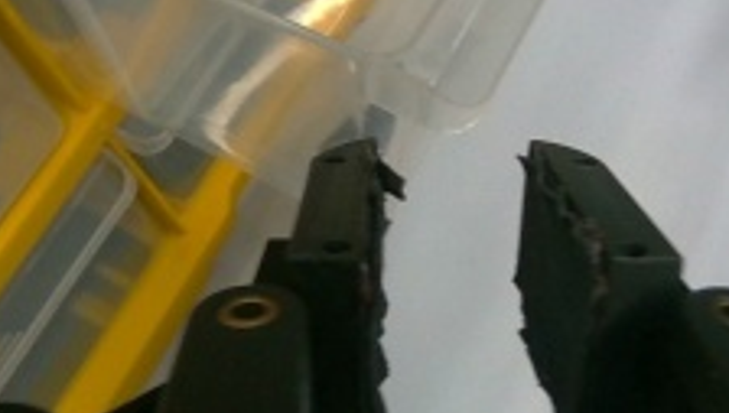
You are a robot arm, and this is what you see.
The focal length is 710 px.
In the comparison between the point at (701, 362) and the point at (509, 206), the closer to the camera is the point at (701, 362).
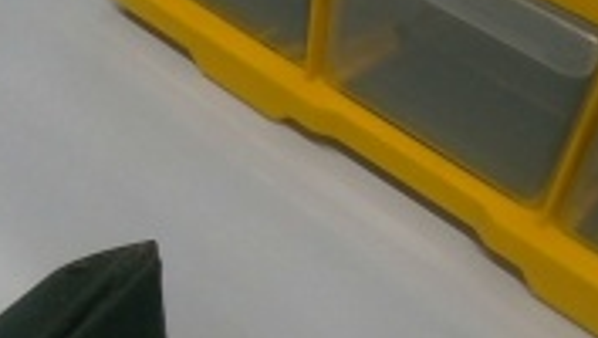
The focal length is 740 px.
In the comparison between the point at (82, 21) and the point at (207, 228), the closer to the camera is the point at (207, 228).
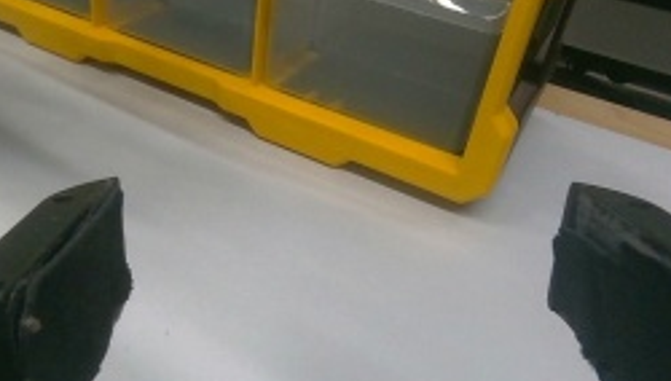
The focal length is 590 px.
In the comparison between the point at (240, 266) and the point at (97, 304), the closer to the camera is the point at (97, 304).
